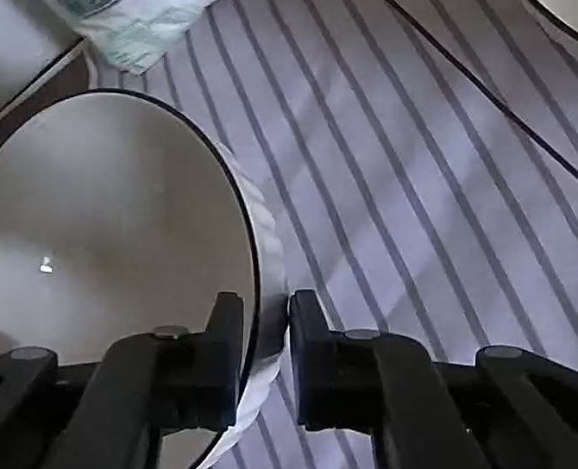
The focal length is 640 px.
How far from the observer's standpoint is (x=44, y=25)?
0.274 metres

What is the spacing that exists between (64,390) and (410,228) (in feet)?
0.381

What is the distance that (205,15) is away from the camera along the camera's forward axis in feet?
0.758

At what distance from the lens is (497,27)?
174 millimetres

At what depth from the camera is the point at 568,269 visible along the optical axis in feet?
0.502

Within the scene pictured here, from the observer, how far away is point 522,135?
16.5 centimetres

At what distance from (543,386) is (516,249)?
8.6 cm

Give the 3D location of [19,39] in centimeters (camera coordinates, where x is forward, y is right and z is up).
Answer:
(27.5, -12.9, 9.1)

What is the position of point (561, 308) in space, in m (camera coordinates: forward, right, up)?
(0.152, 0.069, -0.020)

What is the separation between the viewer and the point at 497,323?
6.27 inches

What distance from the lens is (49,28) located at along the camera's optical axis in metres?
0.277

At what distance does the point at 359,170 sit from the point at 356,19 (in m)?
0.052

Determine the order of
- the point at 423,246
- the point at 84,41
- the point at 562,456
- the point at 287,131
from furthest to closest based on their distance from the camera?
1. the point at 84,41
2. the point at 287,131
3. the point at 423,246
4. the point at 562,456

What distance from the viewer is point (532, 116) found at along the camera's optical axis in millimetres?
165

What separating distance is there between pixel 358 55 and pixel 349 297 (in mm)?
75

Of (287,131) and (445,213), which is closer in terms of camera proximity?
(445,213)

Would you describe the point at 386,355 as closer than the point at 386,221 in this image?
Yes
